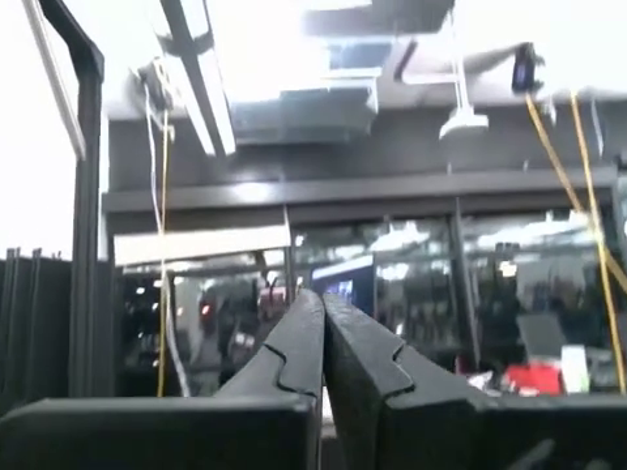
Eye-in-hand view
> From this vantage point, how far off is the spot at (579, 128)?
roughly 3.94 metres
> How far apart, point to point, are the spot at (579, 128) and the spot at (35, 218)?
roughly 4.51 metres
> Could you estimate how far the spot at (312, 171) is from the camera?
roughly 3.72 metres
